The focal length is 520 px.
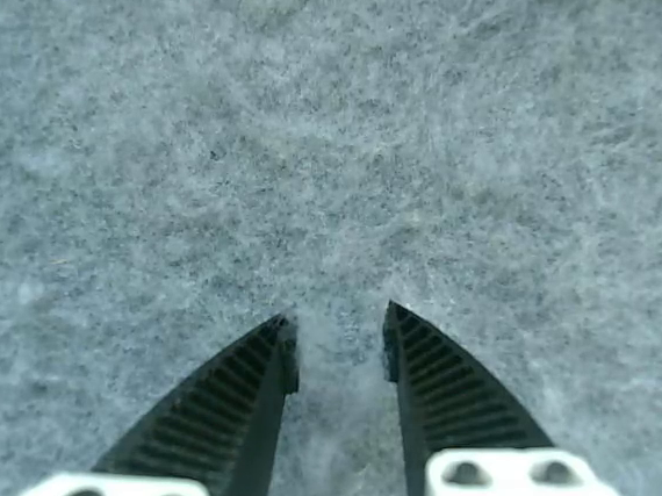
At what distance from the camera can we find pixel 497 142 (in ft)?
0.430

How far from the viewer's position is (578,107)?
13.1cm

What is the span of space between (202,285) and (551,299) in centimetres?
8.5

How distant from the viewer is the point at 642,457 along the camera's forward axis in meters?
0.122

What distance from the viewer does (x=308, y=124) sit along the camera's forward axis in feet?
0.440

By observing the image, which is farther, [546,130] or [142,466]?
[546,130]

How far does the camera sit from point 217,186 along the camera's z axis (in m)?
0.134

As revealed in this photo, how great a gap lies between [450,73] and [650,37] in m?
0.051

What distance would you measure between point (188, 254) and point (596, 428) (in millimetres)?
106

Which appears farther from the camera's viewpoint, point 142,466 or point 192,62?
point 192,62

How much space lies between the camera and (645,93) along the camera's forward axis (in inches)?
5.14

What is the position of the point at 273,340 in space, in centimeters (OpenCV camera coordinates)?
(-1.3, 2.0, 11.4)

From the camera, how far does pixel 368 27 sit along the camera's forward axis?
13.6cm

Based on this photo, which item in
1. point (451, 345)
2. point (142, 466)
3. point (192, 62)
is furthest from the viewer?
point (192, 62)

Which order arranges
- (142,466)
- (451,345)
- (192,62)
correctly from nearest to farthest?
(142,466) → (451,345) → (192,62)

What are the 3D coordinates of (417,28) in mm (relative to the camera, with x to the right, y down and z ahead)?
(22, -56, 135)

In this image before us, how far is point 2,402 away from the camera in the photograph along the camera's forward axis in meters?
0.131

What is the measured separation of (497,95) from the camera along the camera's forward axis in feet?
0.434

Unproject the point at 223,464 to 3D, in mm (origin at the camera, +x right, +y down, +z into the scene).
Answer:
(-17, 34, 82)

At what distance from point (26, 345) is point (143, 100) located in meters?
0.069

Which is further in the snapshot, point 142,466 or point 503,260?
point 503,260

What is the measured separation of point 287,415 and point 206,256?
44 mm
